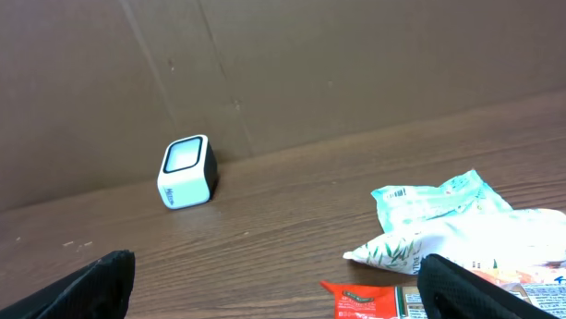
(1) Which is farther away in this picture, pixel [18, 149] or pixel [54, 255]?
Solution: I'd go with pixel [18, 149].
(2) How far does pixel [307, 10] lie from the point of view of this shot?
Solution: It's roughly 53.1 cm from the lens.
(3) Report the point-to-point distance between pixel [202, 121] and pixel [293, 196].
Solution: My estimate is 29.2 cm.
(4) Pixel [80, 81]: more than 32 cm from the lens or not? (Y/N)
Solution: Y
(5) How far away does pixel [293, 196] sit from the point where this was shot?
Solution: It's 47.8 cm away.
